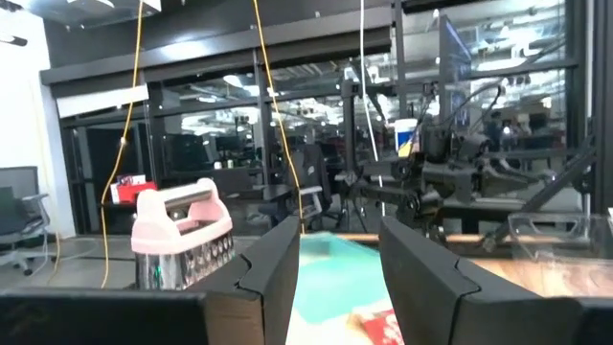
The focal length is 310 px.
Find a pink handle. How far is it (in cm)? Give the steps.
Position in the image: (183, 235)
Edges: (130, 240), (232, 229)
Size in pixels = sqrt((232 - 130)**2 + (240 - 229)**2) = 103 px
Physical size ~ 12.2 cm
Depth = focal length * physical size / size in pixels = 310 * 12.2 / 103 = 36.7 cm
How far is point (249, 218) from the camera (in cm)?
401.9
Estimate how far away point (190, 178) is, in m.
3.95
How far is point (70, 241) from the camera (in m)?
4.13
